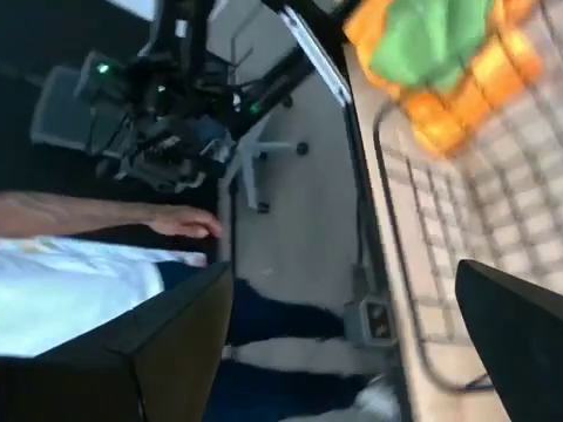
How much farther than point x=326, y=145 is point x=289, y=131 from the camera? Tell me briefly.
303mm farther.
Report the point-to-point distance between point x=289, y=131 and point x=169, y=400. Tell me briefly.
~2230mm
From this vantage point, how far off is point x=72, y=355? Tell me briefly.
It's 60mm away.
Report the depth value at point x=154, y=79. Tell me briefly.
Approximately 613mm.
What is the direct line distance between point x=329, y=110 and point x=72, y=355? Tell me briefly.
Looks like 2047mm.
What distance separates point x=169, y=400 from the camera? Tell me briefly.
Looks like 72mm.
